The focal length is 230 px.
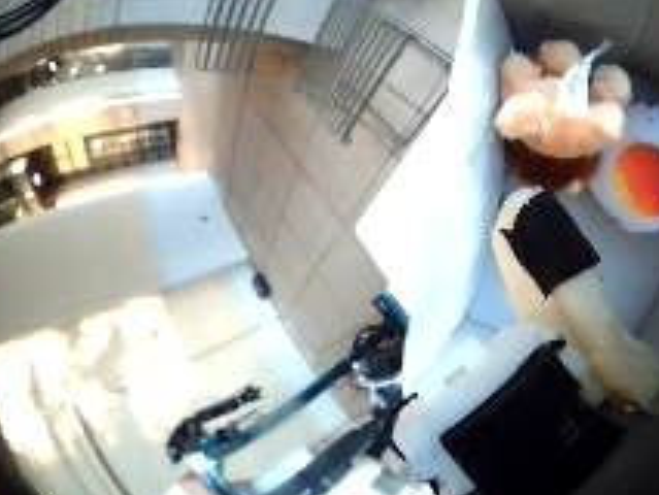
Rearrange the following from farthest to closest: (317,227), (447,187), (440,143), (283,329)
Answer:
(283,329) > (317,227) > (440,143) > (447,187)

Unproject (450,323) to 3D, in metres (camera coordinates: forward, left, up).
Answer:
(0.228, -0.125, -0.084)

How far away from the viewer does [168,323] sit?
103.94 inches

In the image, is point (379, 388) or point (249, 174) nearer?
point (379, 388)

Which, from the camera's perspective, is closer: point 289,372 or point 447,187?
point 447,187

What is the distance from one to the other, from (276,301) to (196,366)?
4.277ft

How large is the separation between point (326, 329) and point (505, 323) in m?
2.195

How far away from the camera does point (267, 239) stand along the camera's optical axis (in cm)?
267.7

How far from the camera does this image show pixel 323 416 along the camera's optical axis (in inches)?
99.55

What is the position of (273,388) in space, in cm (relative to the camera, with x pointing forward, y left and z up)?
(269.4, 70.1, -173.9)

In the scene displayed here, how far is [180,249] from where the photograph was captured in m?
3.127

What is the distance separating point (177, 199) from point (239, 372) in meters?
2.775

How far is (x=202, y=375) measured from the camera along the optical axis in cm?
249.1

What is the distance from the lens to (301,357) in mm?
3014

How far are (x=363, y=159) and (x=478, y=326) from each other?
119.2cm

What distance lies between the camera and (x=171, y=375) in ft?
7.663

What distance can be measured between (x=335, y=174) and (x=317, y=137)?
1.020 ft

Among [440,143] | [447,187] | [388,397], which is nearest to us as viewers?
[447,187]

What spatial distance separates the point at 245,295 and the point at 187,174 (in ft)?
8.004

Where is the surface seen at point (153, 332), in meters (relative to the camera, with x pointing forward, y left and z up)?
(2.488, 2.176, -1.114)

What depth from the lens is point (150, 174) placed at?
350.6cm

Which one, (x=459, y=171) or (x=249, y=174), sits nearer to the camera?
(x=459, y=171)

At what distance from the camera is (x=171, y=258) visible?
3.017 meters
